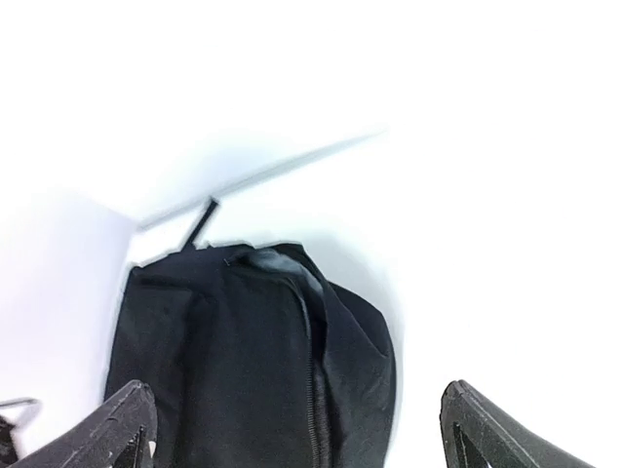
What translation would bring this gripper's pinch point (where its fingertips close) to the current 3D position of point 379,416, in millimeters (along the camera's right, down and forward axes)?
(62, 105, 161)

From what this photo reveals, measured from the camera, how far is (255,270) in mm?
365

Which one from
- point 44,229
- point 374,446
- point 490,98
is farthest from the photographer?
point 44,229

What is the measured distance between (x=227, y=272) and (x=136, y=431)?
1.030 ft

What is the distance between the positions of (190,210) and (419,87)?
476mm

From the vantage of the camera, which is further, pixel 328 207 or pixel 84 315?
pixel 84 315

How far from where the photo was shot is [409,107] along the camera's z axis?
16.88 inches

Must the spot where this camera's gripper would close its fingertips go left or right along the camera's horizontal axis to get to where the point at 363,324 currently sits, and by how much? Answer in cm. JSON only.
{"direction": "right", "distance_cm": 4.9}

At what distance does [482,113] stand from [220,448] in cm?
47.7

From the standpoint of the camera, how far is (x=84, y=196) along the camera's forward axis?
0.69 m

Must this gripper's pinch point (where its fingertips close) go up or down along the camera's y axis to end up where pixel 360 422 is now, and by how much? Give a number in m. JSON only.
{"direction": "down", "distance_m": 0.107}

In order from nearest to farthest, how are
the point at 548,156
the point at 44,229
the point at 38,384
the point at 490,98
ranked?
the point at 548,156, the point at 490,98, the point at 38,384, the point at 44,229

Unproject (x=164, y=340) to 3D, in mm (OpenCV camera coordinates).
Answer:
(-165, 125, 359)

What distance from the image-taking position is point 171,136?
507mm

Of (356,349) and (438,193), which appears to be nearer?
(356,349)

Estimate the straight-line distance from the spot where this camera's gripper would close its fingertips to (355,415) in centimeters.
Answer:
19.2

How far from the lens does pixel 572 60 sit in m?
0.30

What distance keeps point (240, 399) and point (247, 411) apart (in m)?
0.01

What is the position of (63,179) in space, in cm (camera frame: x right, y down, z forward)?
(-56.1, -12.7, 63.8)

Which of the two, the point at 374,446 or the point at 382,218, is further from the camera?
the point at 382,218

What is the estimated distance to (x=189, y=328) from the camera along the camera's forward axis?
14.25 inches

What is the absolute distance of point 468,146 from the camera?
0.35 metres

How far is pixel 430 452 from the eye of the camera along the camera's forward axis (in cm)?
24.0

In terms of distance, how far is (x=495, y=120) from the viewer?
0.34 metres

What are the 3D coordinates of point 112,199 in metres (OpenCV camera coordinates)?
(-0.453, -0.083, 0.701)

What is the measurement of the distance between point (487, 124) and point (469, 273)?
0.608ft

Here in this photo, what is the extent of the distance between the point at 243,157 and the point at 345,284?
11.79 inches
